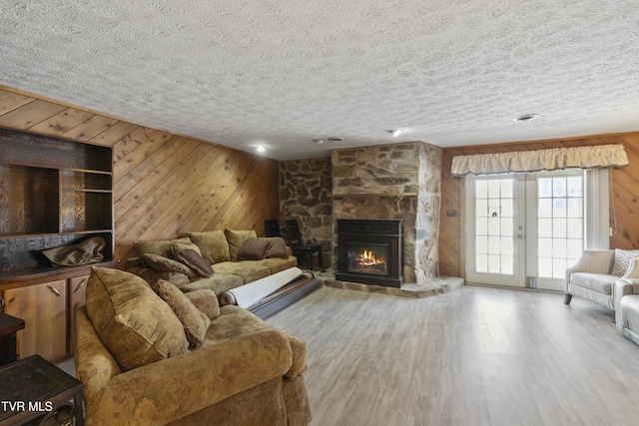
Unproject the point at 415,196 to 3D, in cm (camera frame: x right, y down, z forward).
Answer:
(150, -26, 464)

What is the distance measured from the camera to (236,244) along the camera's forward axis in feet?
15.7

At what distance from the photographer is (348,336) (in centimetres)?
311

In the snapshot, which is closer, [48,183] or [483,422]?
[483,422]

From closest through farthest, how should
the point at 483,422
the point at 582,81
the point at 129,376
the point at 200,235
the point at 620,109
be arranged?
the point at 129,376, the point at 483,422, the point at 582,81, the point at 620,109, the point at 200,235

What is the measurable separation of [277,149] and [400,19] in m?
3.78

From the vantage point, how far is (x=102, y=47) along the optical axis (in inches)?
75.3

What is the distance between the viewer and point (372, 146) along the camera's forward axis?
16.2 ft

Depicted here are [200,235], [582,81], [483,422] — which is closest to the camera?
[483,422]

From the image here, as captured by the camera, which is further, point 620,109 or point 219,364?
point 620,109

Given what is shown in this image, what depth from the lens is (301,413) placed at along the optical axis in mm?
1761

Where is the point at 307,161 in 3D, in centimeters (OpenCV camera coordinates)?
(-26, -108, 622)

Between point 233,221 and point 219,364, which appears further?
point 233,221

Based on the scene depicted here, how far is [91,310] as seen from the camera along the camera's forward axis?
161 cm

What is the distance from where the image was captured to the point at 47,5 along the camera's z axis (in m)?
1.51

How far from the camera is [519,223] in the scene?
478 cm

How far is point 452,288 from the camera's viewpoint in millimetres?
4754

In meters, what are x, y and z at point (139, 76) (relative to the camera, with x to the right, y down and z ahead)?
(-1.42, -1.08, 2.34)

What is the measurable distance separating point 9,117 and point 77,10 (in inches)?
70.5

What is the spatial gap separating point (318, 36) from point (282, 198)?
4.79 m

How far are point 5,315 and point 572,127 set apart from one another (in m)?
5.75

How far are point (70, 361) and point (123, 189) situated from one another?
1.84 m

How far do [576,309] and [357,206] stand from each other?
3.23 m
